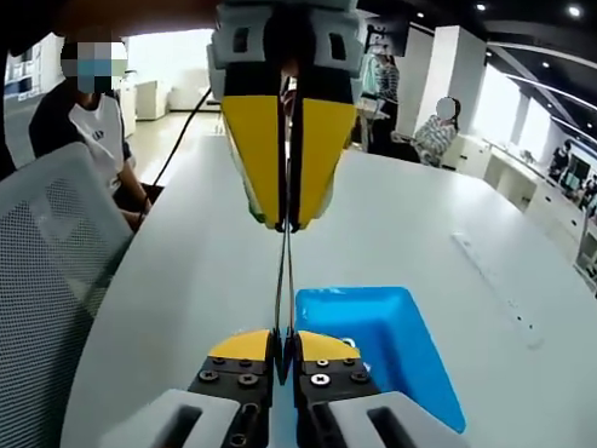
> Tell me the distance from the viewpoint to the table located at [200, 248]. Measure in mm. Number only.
322
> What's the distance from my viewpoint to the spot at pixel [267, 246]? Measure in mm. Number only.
353
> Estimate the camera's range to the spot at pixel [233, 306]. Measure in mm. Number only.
258
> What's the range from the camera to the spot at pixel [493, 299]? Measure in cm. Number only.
32.2
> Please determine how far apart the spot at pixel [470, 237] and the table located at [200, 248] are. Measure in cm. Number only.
53.7
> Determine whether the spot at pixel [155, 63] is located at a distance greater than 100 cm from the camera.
yep
